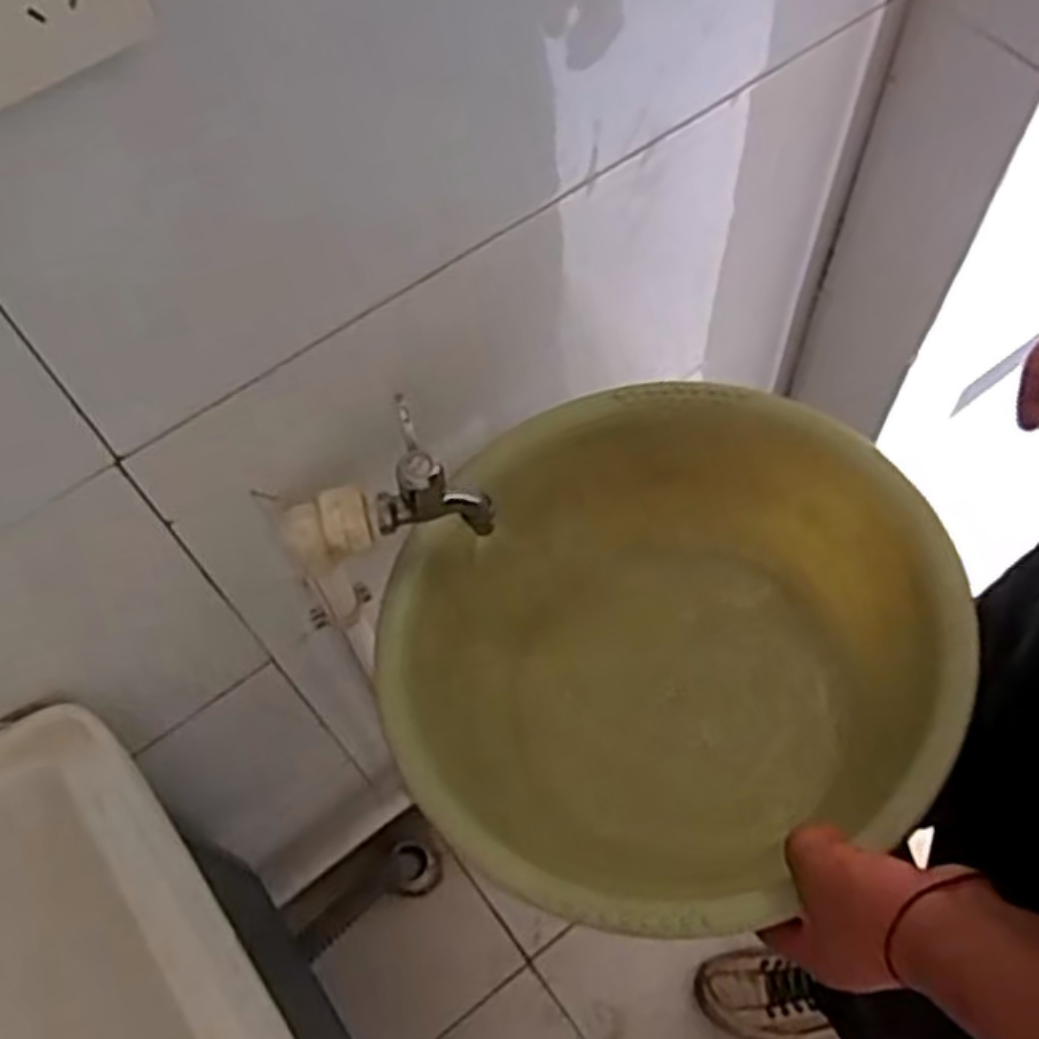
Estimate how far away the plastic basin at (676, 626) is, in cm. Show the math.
Endpoints: (374, 660), (977, 660)
Real size: about 40.5 cm
Apparent size = 977 - 374 = 603 px
Focal length: about 1010 px
Distance = focal length * real size / apparent size = 1010 * 40.5 / 603 = 67.8 cm
